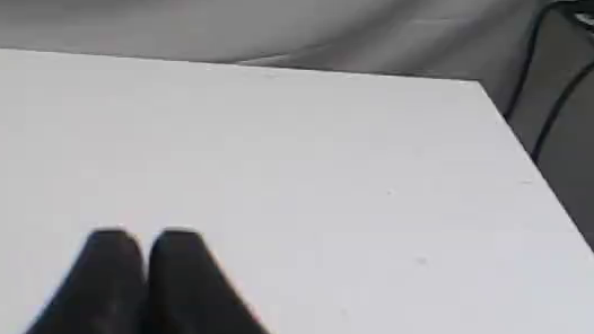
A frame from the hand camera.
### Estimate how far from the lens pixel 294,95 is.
About 67.3 cm.

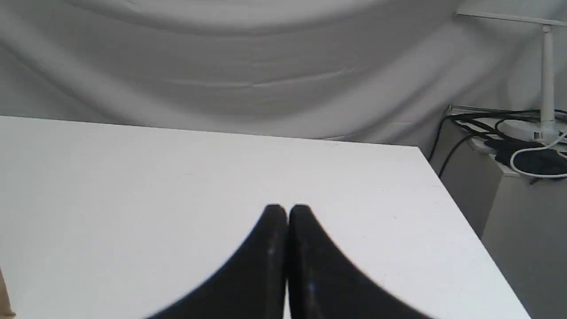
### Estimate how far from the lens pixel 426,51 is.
About 122.4 cm.

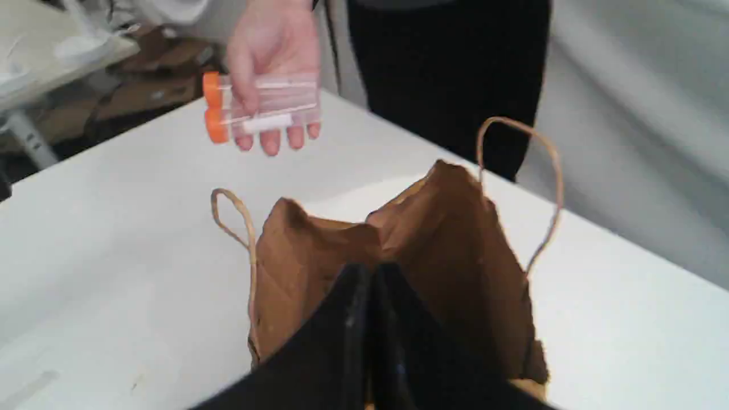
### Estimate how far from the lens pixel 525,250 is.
About 66.1 cm.

